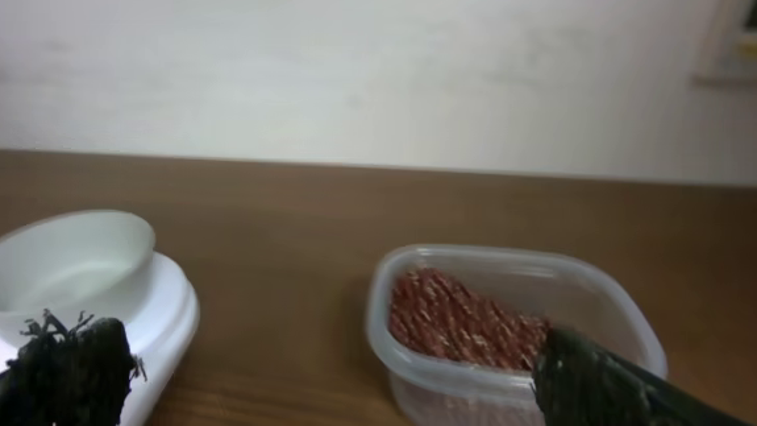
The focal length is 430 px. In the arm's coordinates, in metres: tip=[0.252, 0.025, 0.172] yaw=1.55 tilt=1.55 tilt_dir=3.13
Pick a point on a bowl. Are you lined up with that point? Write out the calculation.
Bowl: at (53, 268)
Where the gripper would land if it went straight down: below the picture
Offset right in the picture ~ -0.235 m
Offset up in the picture ~ 0.206 m
Picture right, in the arm's axes = (cos(yaw), sin(yaw)) = (cos(1.55), sin(1.55)) = (0.021, 1.000)
Picture up, in the arm's axes = (-sin(yaw), cos(yaw)) = (-1.000, 0.021)
Move = offset right * picture right + offset up * picture up = -0.235 * (0.021, 1.000) + 0.206 * (-1.000, 0.021) = (-0.211, -0.231) m
Target = tip + move = (0.252, 0.025) + (-0.211, -0.231) = (0.041, -0.206) m
Length of the move = sqrt((-0.211)**2 + (-0.231)**2) = 0.313 m
Lined up (within 0.02 m)? 0.313 >= 0.02, so no
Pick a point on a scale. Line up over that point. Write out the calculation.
Scale: at (165, 327)
Where the gripper would land if it went straight down: below the picture
Offset right in the picture ~ -0.130 m
Offset up in the picture ~ 0.160 m
Picture right, in the arm's axes = (cos(yaw), sin(yaw)) = (cos(1.55), sin(1.55)) = (0.021, 1.000)
Picture up, in the arm's axes = (-sin(yaw), cos(yaw)) = (-1.000, 0.021)
Move = offset right * picture right + offset up * picture up = -0.130 * (0.021, 1.000) + 0.160 * (-1.000, 0.021) = (-0.163, -0.127) m
Target = tip + move = (0.252, 0.025) + (-0.163, -0.127) = (0.089, -0.102) m
Length of the move = sqrt((-0.163)**2 + (-0.127)**2) = 0.207 m
Already lined up (within 0.02 m)? 0.207 >= 0.02, so no
